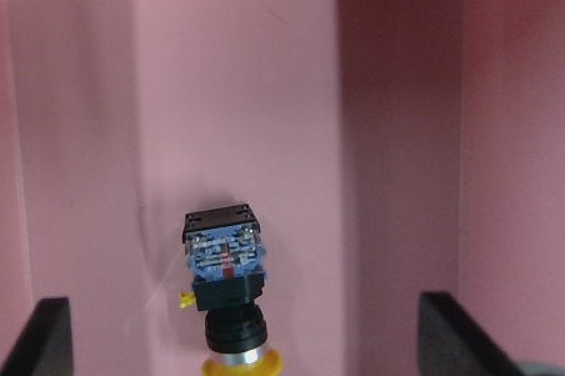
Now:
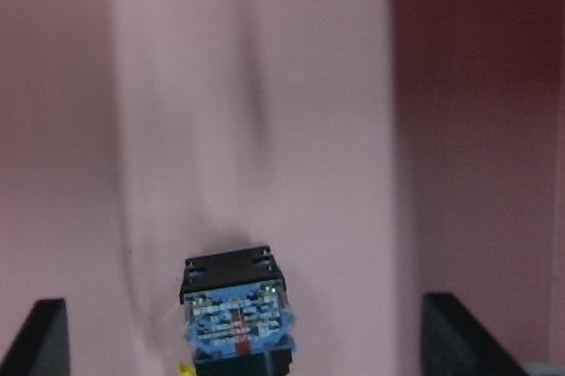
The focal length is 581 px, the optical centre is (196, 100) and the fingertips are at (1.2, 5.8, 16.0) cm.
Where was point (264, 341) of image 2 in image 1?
[244, 268]
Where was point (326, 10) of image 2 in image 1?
[291, 28]
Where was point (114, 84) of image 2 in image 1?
[135, 83]
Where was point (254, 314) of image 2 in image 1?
[237, 247]
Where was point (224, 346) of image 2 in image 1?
[215, 271]
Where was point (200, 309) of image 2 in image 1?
[198, 244]
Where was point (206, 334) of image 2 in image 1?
[202, 262]
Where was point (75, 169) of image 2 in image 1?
[104, 146]
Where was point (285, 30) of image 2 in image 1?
[261, 42]
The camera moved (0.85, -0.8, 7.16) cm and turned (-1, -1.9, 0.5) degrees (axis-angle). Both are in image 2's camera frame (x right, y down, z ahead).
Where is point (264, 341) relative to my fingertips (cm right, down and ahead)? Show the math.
In image 1: (244, 268)
Lens distortion: small
Without the rotation = (244, 268) rotated by (1, 1.9, -0.5) degrees = (265, 257)
Disparity in y = 257 - 341 = -84 px
Pixels from centre = 257 - 100 = 157 px
Depth = (focal length * move down - pixels from centre * move ahead) / disparity = (581 * (-0.8) - 157 * 7.16) / (-84) = (-464.8 - 1124.12) / (-84) = -1588.92 / (-84) = 18.9 cm
Right of the camera = (x - centre x) * depth / focal length = (264 - 196) * 18.9 / 581 = 2.2 cm
Down from the camera = (y - centre y) * depth / focal length = (341 - 100) * 18.9 / 581 = 7.8 cm
Offset = (right, down, depth) - fingertips = (2.2, 7.8, 18.9) - (1.2, 5.8, 16.0) = (1.0, 2.0, 2.9) cm
Is that point where the fingertips would close? no
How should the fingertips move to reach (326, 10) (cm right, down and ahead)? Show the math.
In image 1: (291, 28)
Lens distortion: small
Without the rotation = (291, 28) rotated by (1, 1.9, -0.5) degrees = (310, 16)
Disparity in x = 310 - 326 = -16 px
Pixels from centre = 310 - 196 = 114 px
Depth = (focal length * move right - pixels from centre * move ahead) / disparity = (581 * 0.85 - 114 * 7.16) / (-16) = (493.85 - 816.24) / (-16) = -322.39 / (-16) = 20.1 cm
Right of the camera = (x - centre x) * depth / focal length = (326 - 196) * 20.1 / 581 = 4.5 cm
Down from the camera = (y - centre y) * depth / focal length = (10 - 100) * 20.1 / 581 = -3.1 cm
Offset = (right, down, depth) - fingertips = (4.5, -3.1, 20.1) - (1.2, 5.8, 16.0) = (3.3, -8.9, 4.1) cm
Is that point where the fingertips would close? no
